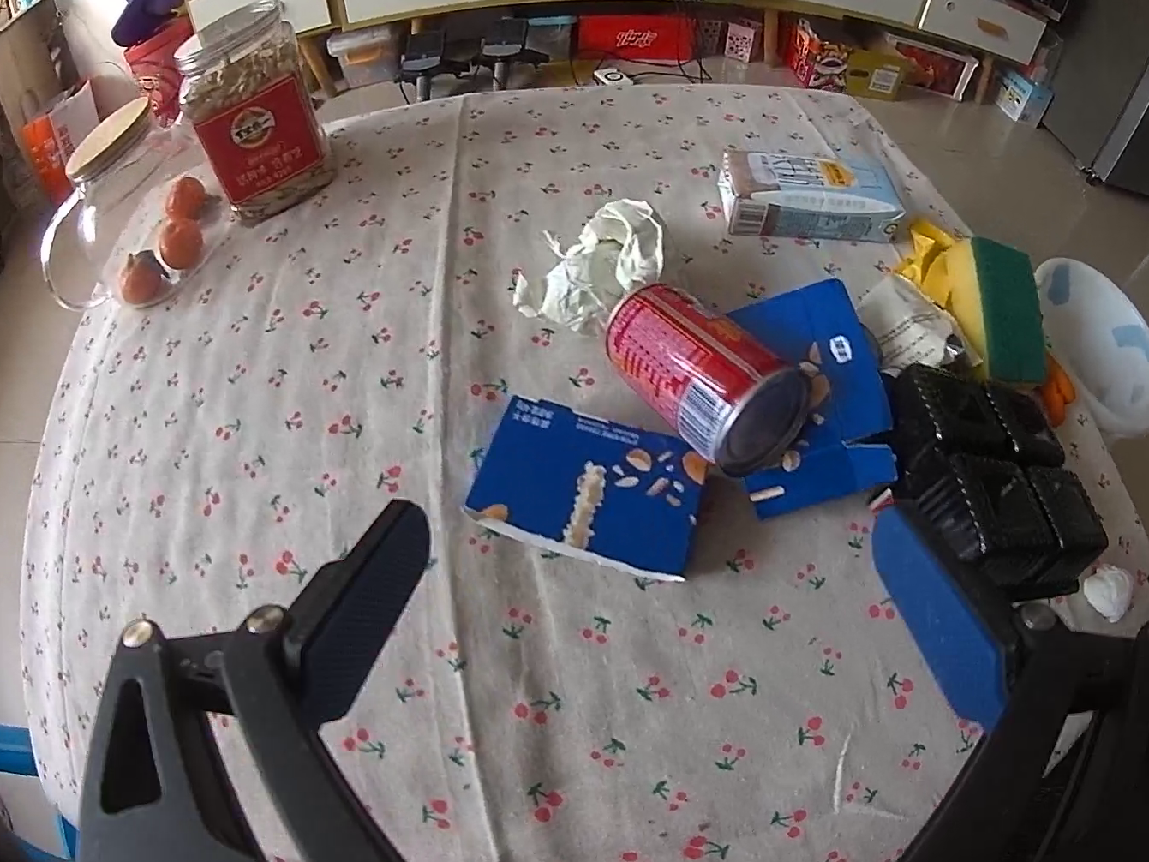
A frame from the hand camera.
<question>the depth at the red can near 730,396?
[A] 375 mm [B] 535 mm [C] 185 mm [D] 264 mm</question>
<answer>C</answer>
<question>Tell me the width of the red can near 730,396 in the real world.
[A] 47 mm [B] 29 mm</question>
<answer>A</answer>
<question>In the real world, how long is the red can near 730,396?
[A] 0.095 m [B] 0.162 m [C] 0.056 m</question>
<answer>A</answer>
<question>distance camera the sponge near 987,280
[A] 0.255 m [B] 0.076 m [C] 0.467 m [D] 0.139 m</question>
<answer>A</answer>
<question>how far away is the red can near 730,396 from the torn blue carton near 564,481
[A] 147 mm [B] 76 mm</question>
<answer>B</answer>
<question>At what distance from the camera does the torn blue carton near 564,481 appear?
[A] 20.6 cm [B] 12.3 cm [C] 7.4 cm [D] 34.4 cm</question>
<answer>A</answer>
